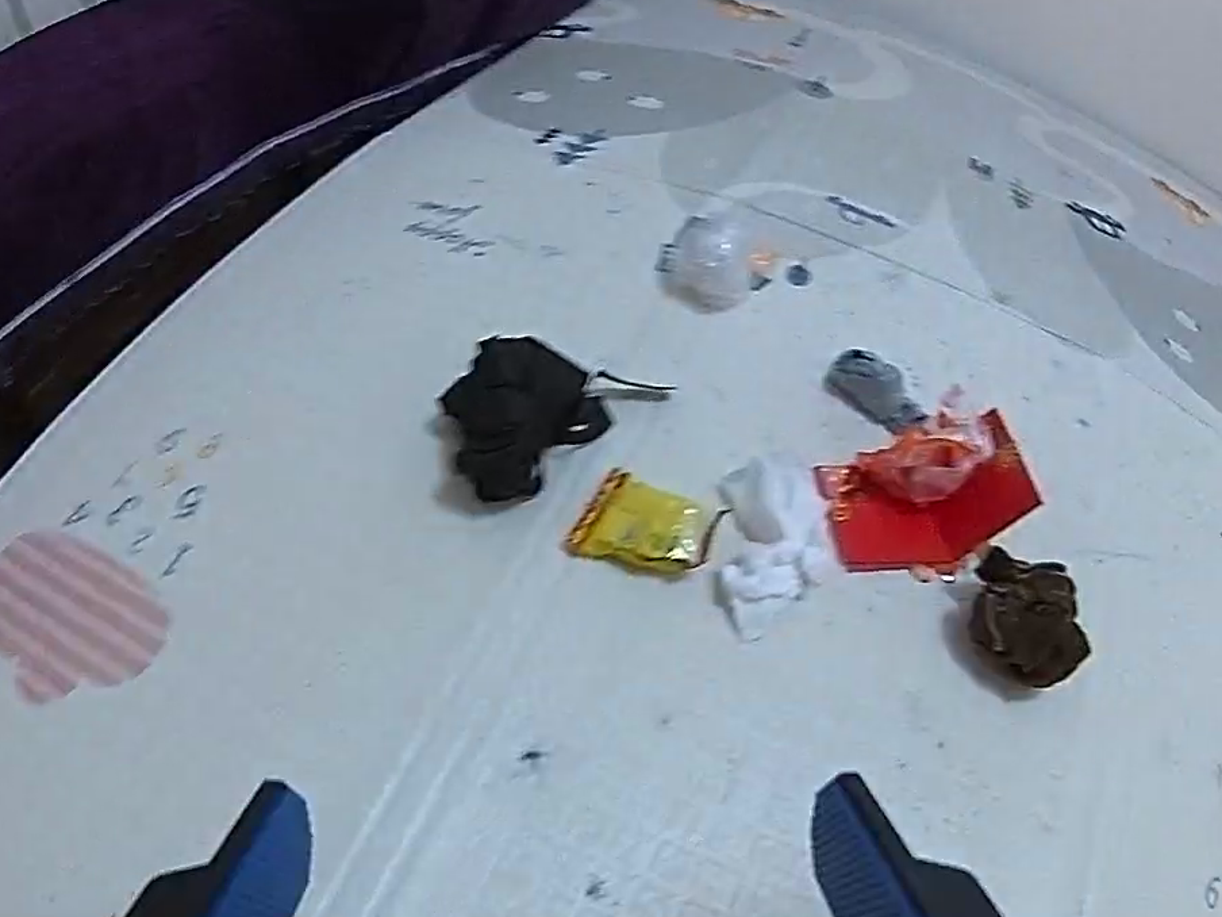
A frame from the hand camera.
To line the yellow wrapper up vertically with the red card located at (880, 534) in the picture, must the yellow wrapper slide to the left?
A. no
B. yes
A
Sweeping your eyes right to left across the picture, which one do you see second, the yellow wrapper or the red card located at (880, 534)?
A. the red card
B. the yellow wrapper
B
